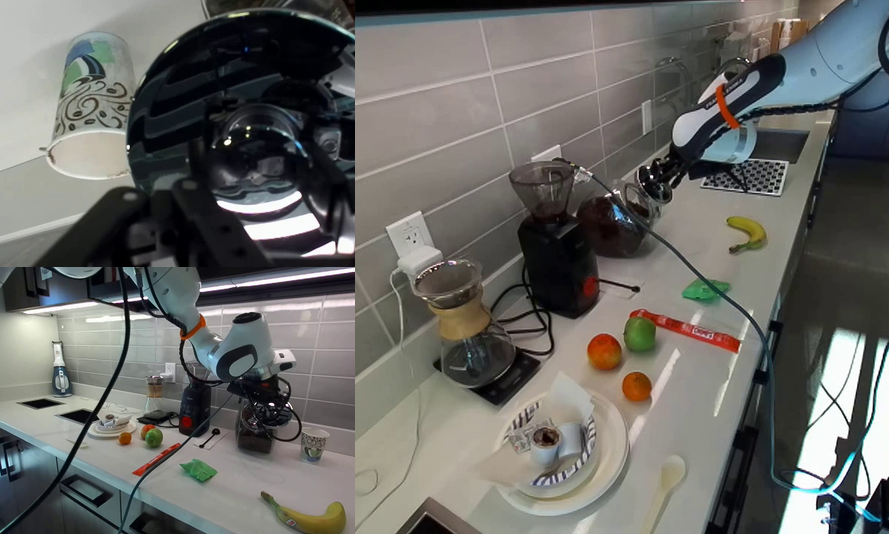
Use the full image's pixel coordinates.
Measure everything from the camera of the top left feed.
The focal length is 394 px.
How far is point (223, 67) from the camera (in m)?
0.173
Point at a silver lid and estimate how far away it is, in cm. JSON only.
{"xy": [176, 94], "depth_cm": 18.1}
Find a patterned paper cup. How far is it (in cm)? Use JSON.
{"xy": [93, 88], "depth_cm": 32.1}
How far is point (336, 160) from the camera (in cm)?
17.2
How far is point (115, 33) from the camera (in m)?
0.364
